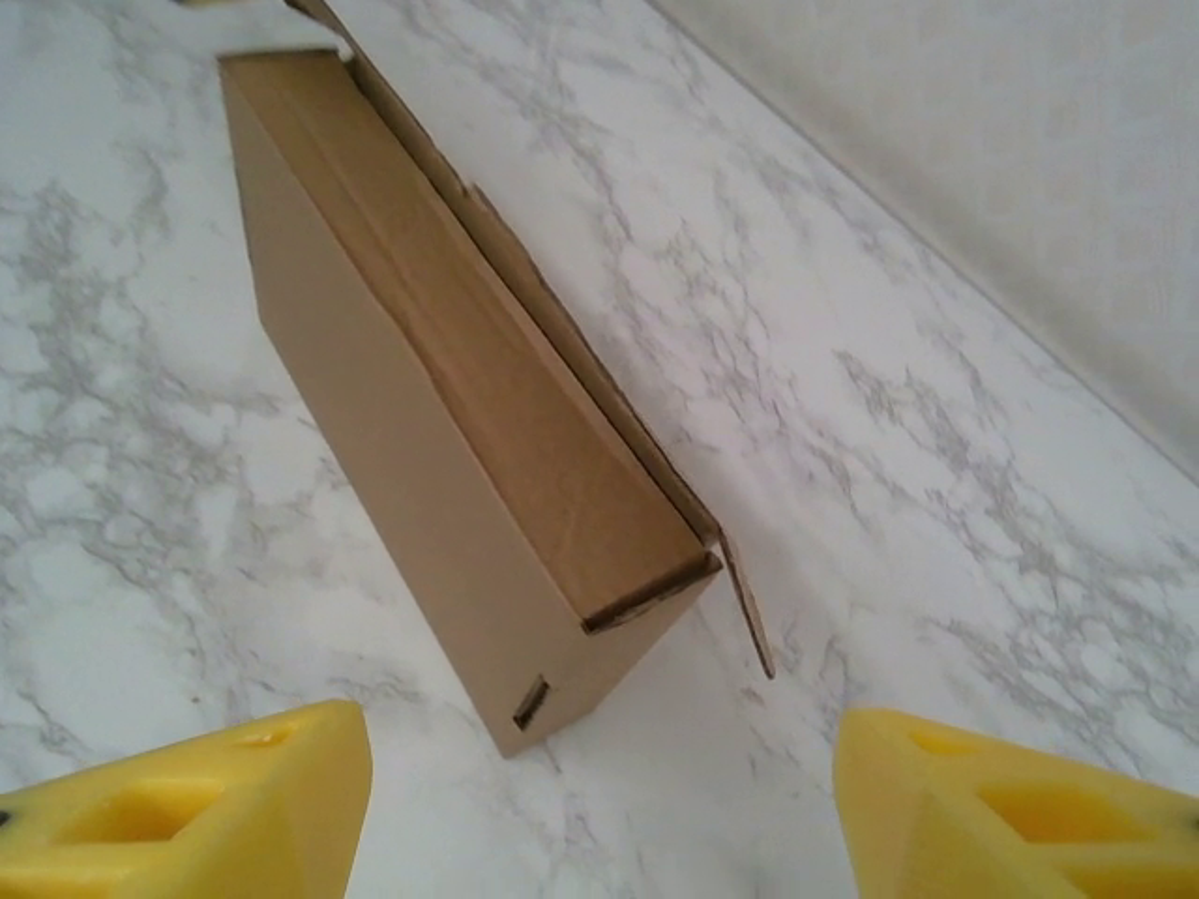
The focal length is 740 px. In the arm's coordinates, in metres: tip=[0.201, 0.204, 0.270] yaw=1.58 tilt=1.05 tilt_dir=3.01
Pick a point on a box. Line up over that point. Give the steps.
Box: at (547, 538)
Spot straight below the gripper: (456, 887)
Error right in the picture ≈ 0.006 m
Error up in the picture ≈ 0.079 m
Picture right, in the arm's axes = (cos(yaw), sin(yaw)) = (cos(1.58), sin(1.58)) = (-0.009, 1.000)
Picture up, in the arm's axes = (-sin(yaw), cos(yaw)) = (-1.000, -0.009)
Move = error right × picture right + error up × picture up = 0.006 × (-0.009, 1.000) + 0.079 × (-1.000, -0.009) = (-0.079, 0.005) m
New position = tip + move = (0.201, 0.204) + (-0.079, 0.005) = (0.122, 0.209) m
Distance to move = √((-0.079)² + 0.005²) = 0.079 m
Already lined up (within 0.02 m)? 0.079 ≥ 0.02, so no
